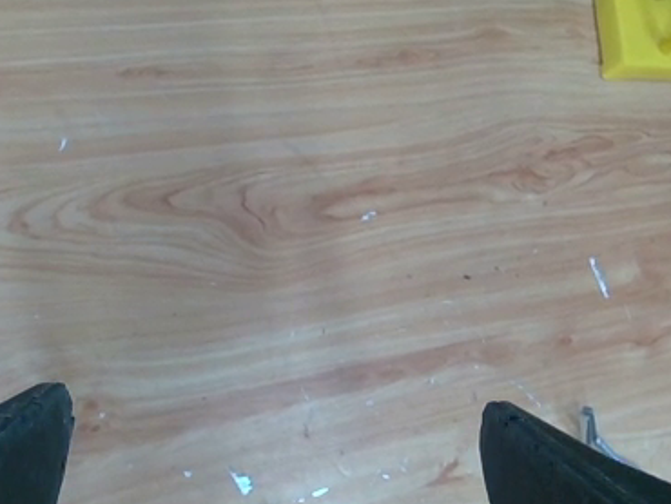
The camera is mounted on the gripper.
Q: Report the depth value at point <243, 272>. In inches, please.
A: 14.5 in
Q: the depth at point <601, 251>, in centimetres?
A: 45.5 cm
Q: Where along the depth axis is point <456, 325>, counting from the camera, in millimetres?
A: 408 mm
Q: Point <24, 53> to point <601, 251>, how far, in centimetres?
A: 35.0 cm
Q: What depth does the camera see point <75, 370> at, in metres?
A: 0.328 m
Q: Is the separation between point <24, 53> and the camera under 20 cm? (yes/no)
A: No
